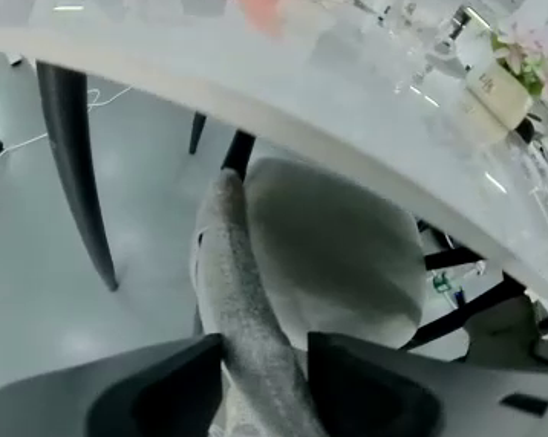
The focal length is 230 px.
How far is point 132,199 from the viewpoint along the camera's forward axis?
0.780 metres

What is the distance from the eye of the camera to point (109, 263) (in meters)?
0.431

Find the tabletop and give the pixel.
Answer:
[239, 46]

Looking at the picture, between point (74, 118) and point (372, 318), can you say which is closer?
point (74, 118)

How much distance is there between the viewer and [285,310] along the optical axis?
12.07 inches

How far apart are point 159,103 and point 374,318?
1336mm

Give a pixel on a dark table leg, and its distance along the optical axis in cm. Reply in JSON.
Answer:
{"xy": [78, 168], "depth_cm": 21.5}

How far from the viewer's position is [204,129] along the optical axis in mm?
1088

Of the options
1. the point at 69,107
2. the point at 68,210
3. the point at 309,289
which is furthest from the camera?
the point at 68,210

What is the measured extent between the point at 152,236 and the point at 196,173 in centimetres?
33.4

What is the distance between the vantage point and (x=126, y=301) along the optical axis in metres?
0.604

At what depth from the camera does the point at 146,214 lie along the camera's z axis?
769 millimetres

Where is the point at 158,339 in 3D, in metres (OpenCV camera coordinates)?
(-0.336, 0.356, 0.582)

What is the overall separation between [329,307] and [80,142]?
1.262 feet

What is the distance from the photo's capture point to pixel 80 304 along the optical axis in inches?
21.46

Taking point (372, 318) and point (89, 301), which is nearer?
point (372, 318)

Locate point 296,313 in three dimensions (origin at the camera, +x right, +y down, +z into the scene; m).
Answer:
(0.032, 0.135, 0.310)

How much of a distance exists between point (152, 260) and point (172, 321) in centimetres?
21.1

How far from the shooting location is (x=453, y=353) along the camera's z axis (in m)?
0.865
